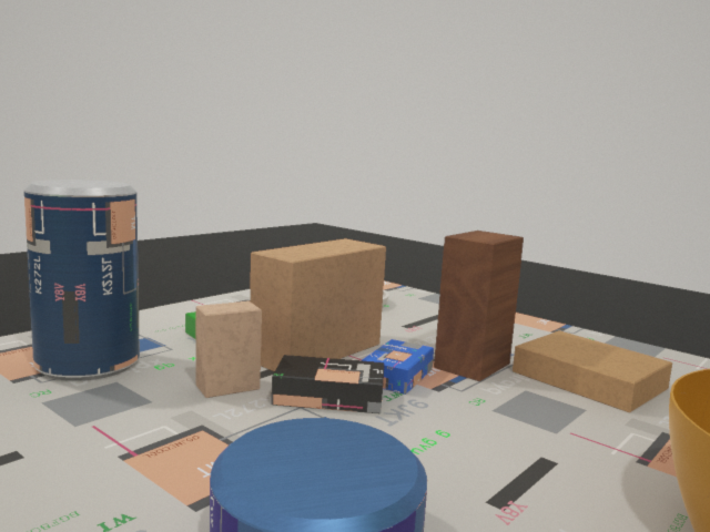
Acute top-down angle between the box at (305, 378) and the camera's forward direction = 86 deg
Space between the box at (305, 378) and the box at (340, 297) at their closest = 8 mm
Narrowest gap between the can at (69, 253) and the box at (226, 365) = 51 mm
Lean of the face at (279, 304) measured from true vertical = 0 deg
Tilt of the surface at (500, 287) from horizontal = 90 deg
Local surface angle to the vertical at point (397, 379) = 0 deg
